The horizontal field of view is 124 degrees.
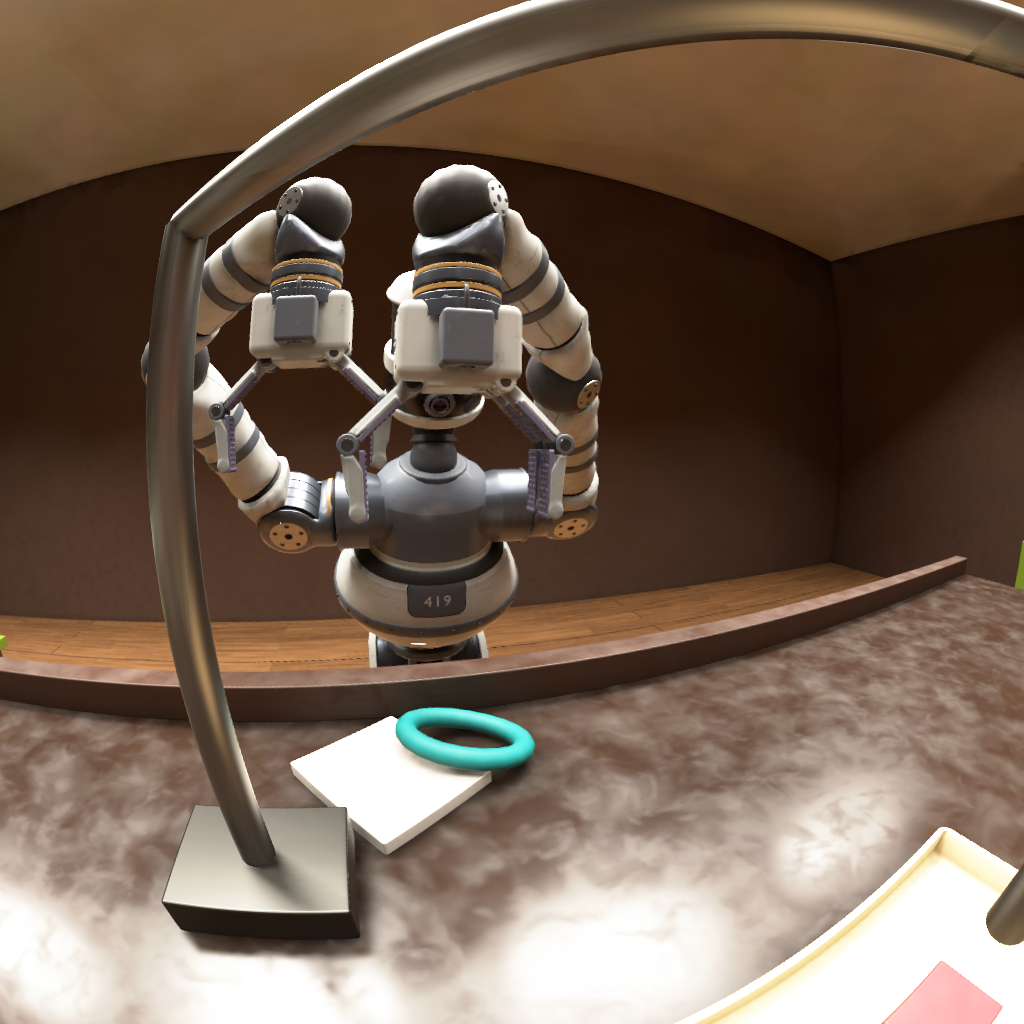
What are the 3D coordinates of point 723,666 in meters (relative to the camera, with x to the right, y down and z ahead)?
(0.256, 0.187, 0.513)

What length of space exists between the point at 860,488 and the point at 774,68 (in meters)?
3.702

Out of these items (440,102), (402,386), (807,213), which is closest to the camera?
(440,102)

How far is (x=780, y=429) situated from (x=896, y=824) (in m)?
4.106

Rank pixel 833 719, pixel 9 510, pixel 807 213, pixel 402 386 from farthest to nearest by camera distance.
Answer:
1. pixel 807 213
2. pixel 9 510
3. pixel 833 719
4. pixel 402 386

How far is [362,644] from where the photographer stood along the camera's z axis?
2.454 metres

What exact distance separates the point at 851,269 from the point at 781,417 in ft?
6.225

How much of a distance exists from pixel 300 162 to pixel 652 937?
38.0cm

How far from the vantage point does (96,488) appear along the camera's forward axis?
2.215 metres

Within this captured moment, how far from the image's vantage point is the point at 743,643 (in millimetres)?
535

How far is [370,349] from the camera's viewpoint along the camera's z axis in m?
2.641

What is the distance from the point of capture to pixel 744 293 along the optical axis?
3.356m

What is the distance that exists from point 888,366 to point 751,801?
4694mm

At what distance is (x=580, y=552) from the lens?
3.218 metres

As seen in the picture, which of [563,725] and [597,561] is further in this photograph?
[597,561]

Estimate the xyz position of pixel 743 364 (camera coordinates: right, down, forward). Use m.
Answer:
(1.893, -1.206, 3.430)

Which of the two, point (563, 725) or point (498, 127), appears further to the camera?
point (498, 127)

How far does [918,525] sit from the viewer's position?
10.110ft

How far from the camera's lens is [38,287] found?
1824 mm

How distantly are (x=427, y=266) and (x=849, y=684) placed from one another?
59.3 cm

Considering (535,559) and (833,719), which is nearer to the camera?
(833,719)

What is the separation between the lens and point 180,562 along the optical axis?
0.164 m

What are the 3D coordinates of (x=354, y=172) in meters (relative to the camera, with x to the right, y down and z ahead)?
(-1.024, -2.207, 2.410)
